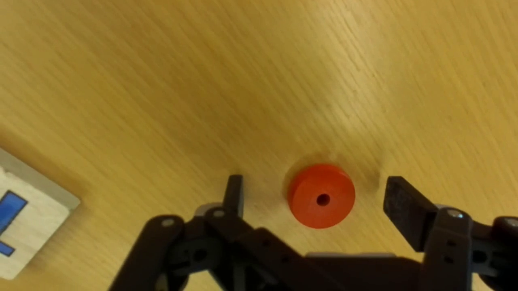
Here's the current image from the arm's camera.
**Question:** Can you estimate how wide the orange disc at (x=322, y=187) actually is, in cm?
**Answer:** Probably around 3.7 cm.

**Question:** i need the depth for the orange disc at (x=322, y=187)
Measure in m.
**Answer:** The camera is 0.160 m from the orange disc at (x=322, y=187).

